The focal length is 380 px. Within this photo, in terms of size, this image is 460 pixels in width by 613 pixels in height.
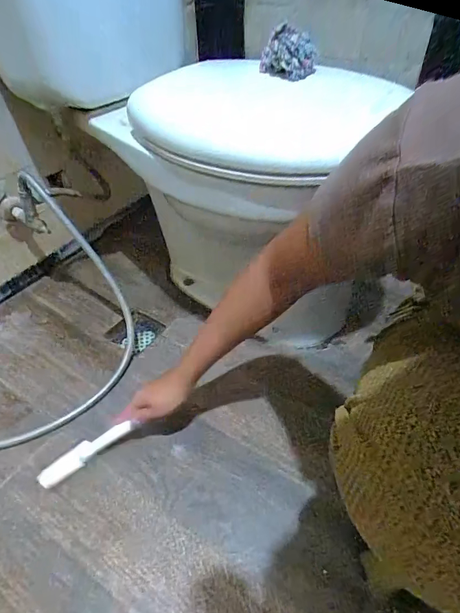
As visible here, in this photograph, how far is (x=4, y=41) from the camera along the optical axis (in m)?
0.652

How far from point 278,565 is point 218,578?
3.06 inches

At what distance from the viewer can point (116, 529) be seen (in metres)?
0.514

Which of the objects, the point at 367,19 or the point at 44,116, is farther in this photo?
the point at 367,19

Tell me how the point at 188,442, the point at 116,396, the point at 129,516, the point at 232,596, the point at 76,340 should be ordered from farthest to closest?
1. the point at 76,340
2. the point at 116,396
3. the point at 188,442
4. the point at 129,516
5. the point at 232,596

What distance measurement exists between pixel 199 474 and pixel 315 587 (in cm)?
20.5

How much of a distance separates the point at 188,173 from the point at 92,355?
42.1 cm

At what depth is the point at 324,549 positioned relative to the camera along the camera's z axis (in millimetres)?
483

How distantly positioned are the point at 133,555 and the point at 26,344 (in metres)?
0.459

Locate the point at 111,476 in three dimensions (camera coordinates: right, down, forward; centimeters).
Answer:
(-17.6, 25.3, 56.2)

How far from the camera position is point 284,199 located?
0.460 m

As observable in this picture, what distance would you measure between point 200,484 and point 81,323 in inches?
16.60

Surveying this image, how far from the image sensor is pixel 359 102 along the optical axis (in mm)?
1288

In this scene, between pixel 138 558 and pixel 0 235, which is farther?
pixel 0 235

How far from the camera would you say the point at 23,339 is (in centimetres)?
76.3

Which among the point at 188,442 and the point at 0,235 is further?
the point at 0,235

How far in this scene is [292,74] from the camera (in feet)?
1.804

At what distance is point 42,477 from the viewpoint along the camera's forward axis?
0.546 metres

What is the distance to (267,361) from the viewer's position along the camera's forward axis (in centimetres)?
71.0

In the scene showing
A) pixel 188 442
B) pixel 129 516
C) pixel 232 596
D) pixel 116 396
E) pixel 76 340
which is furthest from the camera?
pixel 76 340

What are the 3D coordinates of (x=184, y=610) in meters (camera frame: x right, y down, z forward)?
(-0.053, 0.359, 0.447)

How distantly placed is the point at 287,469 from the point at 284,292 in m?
0.289

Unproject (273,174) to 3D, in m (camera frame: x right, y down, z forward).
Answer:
(0.051, -0.152, 0.437)
